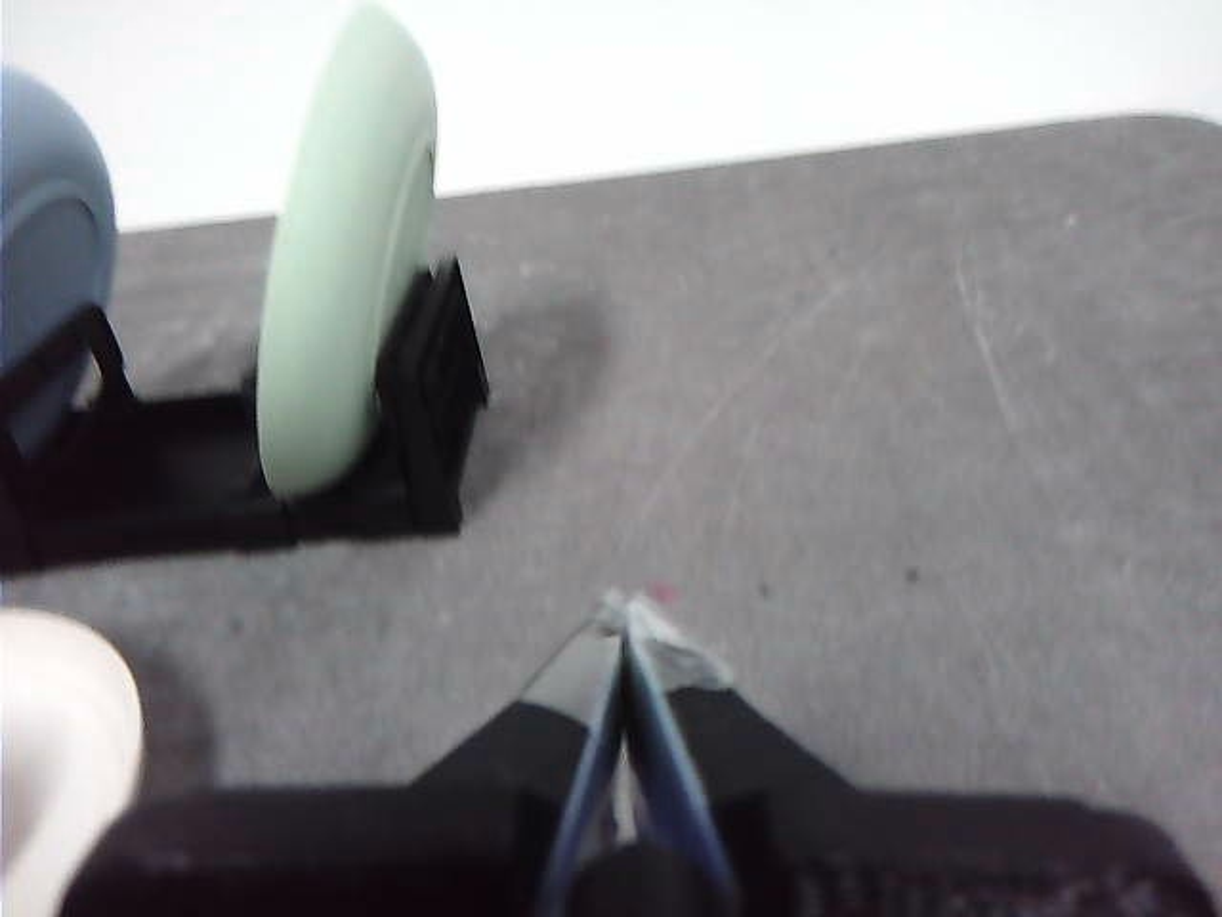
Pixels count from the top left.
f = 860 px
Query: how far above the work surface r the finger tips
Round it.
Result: 0.12 meters
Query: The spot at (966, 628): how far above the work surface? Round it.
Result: 0.00 meters
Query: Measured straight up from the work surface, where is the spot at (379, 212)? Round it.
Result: 0.14 meters
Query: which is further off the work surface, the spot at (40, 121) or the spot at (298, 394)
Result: The spot at (40, 121)
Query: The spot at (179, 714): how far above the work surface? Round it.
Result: 0.00 meters
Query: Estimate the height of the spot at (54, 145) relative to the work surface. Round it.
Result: 0.15 meters
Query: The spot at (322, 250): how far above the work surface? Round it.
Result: 0.13 meters
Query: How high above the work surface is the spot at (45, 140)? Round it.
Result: 0.16 meters
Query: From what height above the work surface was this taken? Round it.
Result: 0.22 meters
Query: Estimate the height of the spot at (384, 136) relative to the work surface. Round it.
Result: 0.16 meters
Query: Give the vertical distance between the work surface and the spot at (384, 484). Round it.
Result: 0.02 meters
